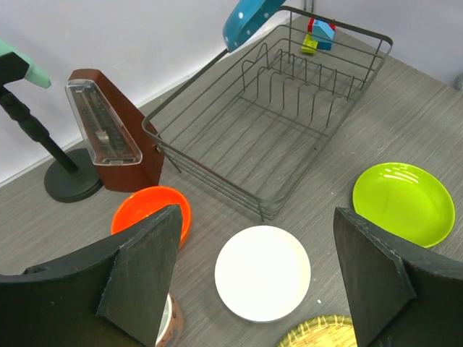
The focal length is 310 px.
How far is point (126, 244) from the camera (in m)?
0.094
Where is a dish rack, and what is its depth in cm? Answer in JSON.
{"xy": [249, 119], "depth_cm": 61.4}
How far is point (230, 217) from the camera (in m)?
0.499
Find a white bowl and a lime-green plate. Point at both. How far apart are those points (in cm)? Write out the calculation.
White bowl: at (262, 267), depth ≈ 39.2 cm
Lime-green plate: at (401, 198), depth ≈ 49.9 cm
Difference across the image ≈ 23.5 cm
Depth difference = 49.9 - 39.2 = 10.7 cm
Distance = √(difference across the image² + depth difference²) = √(23.5² + 10.7²) = 25.8 cm
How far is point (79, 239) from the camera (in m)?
0.487
